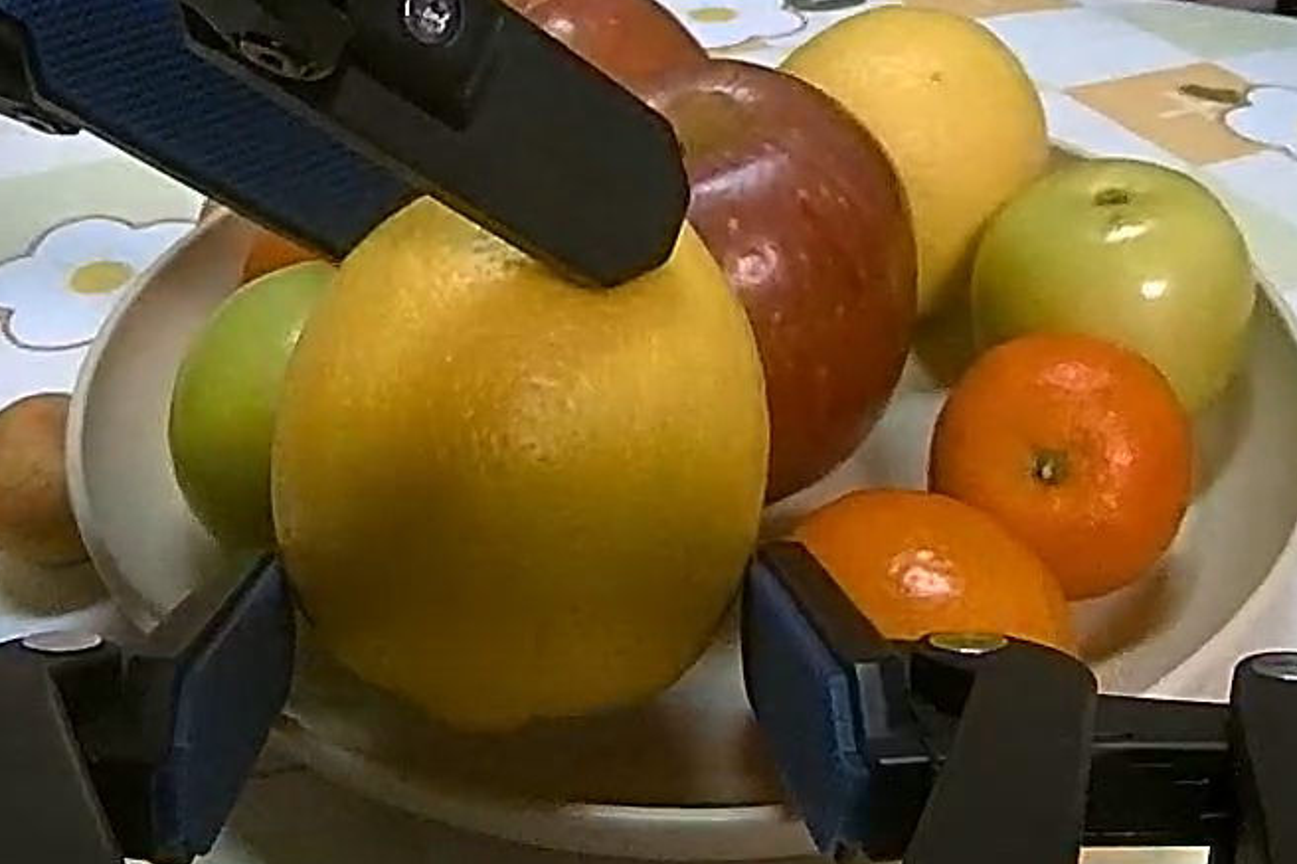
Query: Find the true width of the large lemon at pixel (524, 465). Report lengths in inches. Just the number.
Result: 1.8
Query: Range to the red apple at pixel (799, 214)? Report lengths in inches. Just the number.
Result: 7.4
